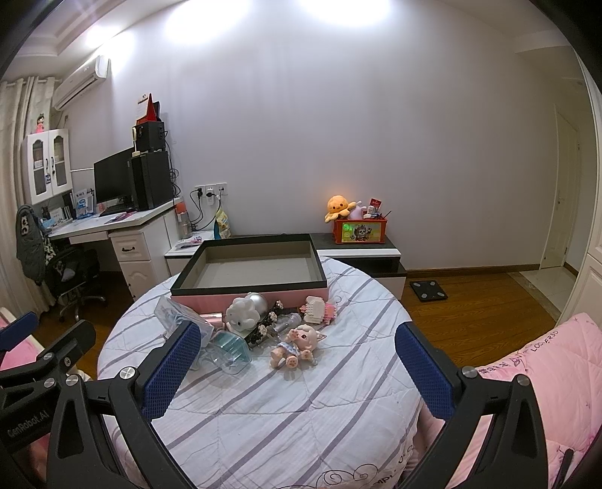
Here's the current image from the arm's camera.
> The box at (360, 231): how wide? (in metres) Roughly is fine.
0.15 metres
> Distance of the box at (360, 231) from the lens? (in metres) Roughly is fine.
1.41 metres
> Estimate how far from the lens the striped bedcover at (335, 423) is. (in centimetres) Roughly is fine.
21 centimetres
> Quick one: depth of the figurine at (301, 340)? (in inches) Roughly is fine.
12 inches
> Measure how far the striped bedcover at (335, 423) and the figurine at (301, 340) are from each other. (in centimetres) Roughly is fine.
12 centimetres
